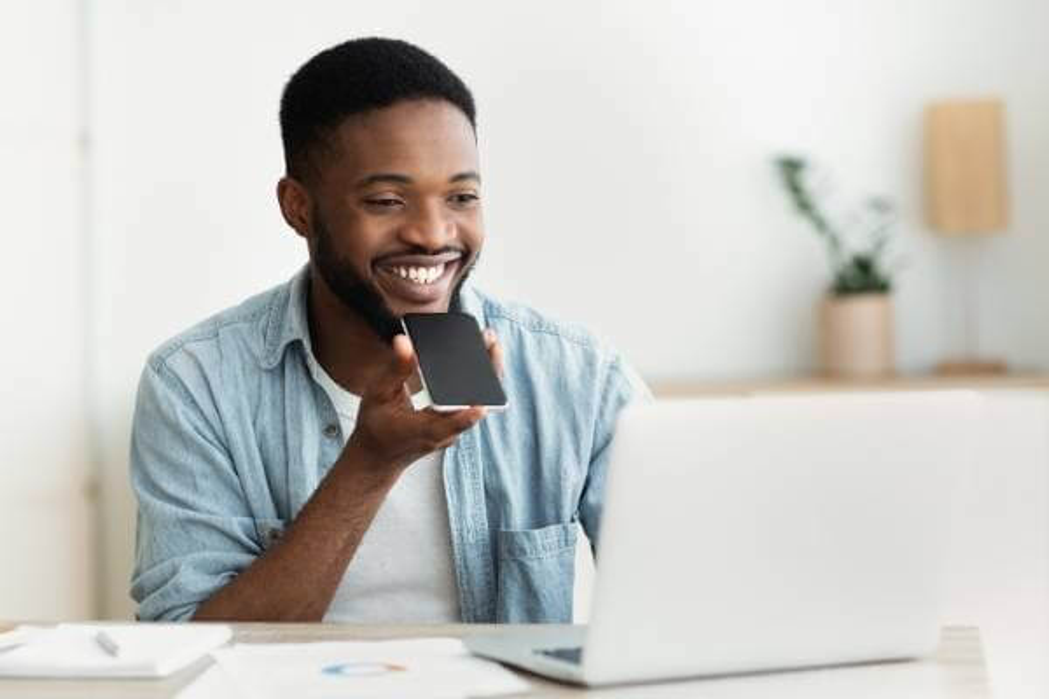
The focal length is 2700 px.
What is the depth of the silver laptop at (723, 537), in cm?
180.5
